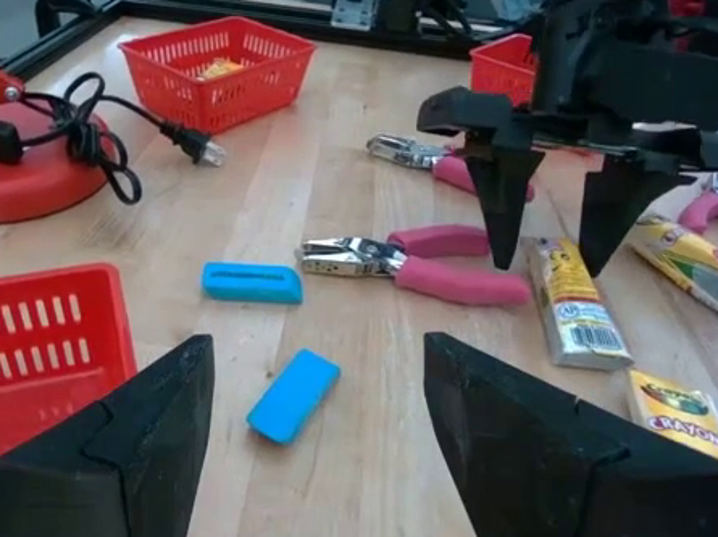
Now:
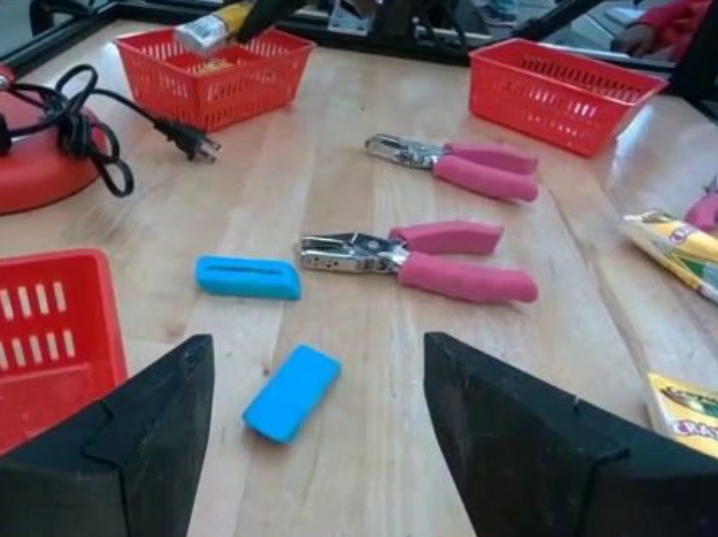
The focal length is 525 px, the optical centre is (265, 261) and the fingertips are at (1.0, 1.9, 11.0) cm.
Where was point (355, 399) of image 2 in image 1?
[354, 401]
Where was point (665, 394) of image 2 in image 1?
[645, 391]
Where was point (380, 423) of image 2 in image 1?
[377, 424]
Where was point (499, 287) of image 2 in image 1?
[492, 290]
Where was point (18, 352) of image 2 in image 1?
[37, 359]
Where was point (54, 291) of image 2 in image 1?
[69, 302]
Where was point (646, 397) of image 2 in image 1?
[627, 394]
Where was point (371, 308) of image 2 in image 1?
[370, 312]
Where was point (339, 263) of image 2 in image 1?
[339, 267]
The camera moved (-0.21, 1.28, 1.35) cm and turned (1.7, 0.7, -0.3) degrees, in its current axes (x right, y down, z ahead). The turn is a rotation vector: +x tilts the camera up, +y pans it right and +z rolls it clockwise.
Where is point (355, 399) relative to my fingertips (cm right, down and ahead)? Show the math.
Match in image 1: (354, 401)
Lens distortion: small
Without the rotation = (354, 401) rotated by (-1.7, -0.7, 0.3) degrees = (347, 418)
Disparity in y = 418 − 399 = 19 px
Pixels from centre = 418 − 261 = 157 px
Depth = (focal length × move down − pixels from centre × move ahead) / disparity = (525 × 1.28 − 157 × 1.35) / 19 = (672 − 211.95) / 19 = 460.05 / 19 = 24.2 cm
Right of the camera = (x − centre x) × depth / focal length = (355 − 265) × 24.2 / 525 = 4.1 cm
Down from the camera = (y − centre y) × depth / focal length = (399 − 261) × 24.2 / 525 = 6.4 cm
Offset = (right, down, depth) − fingertips = (4.1, 6.4, 24.2) − (1.0, 1.9, 11.0) = (3.1, 4.5, 13.2) cm
Is that point where the fingertips would close? no
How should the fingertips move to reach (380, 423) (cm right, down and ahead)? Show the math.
Match in image 1: (377, 424)
Lens distortion: small
Without the rotation = (377, 424) rotated by (-1.7, -0.7, 0.3) degrees = (370, 441)
Disparity in y = 441 − 423 = 18 px
Pixels from centre = 441 − 261 = 180 px
Depth = (focal length × move down − pixels from centre × move ahead) / disparity = (525 × 1.28 − 180 × 1.35) / 18 = (672 − 243) / 18 = 429 / 18 = 23.8 cm
Right of the camera = (x − centre x) × depth / focal length = (380 − 265) × 23.8 / 525 = 5.2 cm
Down from the camera = (y − centre y) × depth / focal length = (423 − 261) × 23.8 / 525 = 7.3 cm
Offset = (right, down, depth) − fingertips = (5.2, 7.3, 23.8) − (1.0, 1.9, 11.0) = (4.2, 5.4, 12.8) cm
Is that point where the fingertips would close? no
